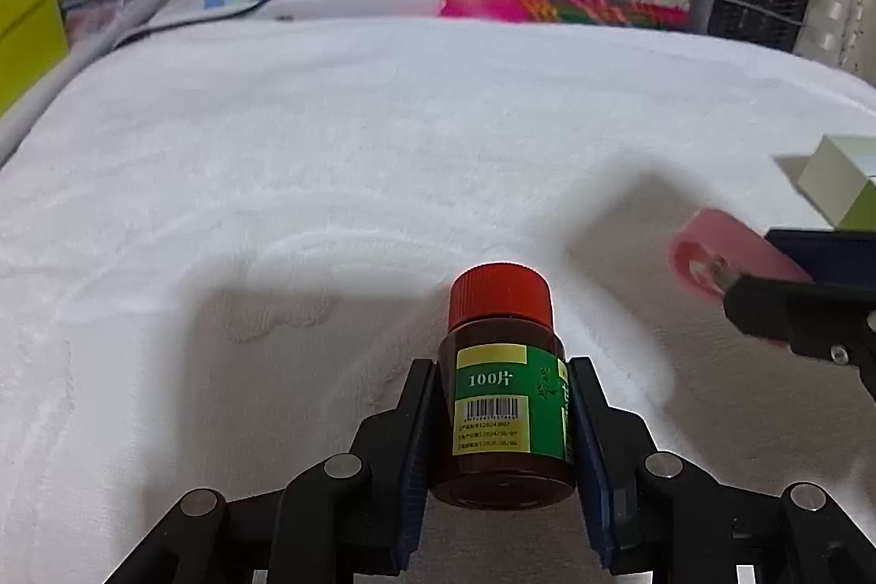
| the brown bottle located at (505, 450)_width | 2.6 cm. |
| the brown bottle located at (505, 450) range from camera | 8.6 cm. |
